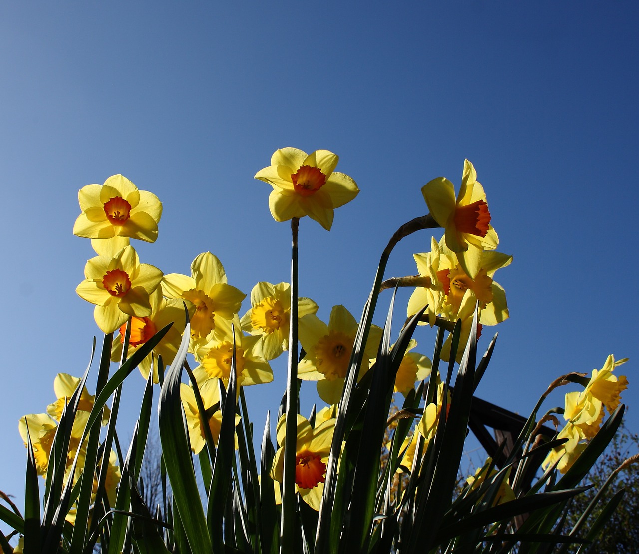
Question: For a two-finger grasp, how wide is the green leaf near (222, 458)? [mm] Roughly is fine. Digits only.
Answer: 12

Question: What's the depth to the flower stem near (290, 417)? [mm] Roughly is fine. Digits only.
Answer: 559

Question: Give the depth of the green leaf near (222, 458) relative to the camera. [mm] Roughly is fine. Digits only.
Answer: 534

